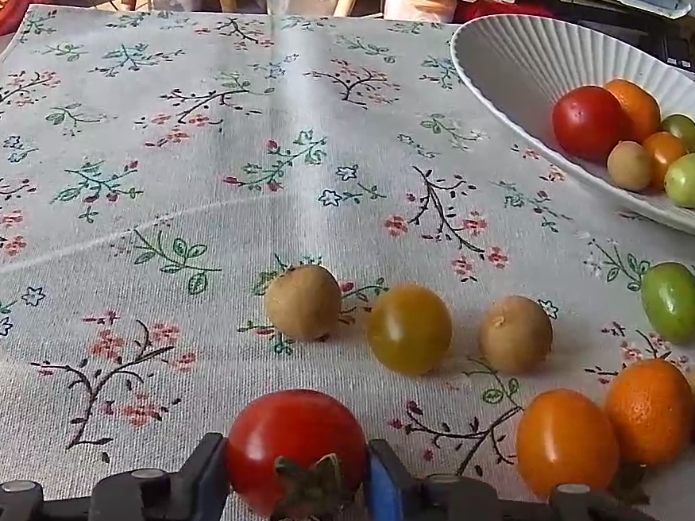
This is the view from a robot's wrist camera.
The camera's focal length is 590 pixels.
Between the green fruit seen at (671, 295) and the red tomato seen at (296, 445), the one that lies farther from the camera is the green fruit.
The true width of the red tomato seen at (296, 445) is 3 centimetres.
Comparing the floral cloth seen at (49, 310) with the white ribbed plate seen at (517, 62), the nearer to the camera is the floral cloth.
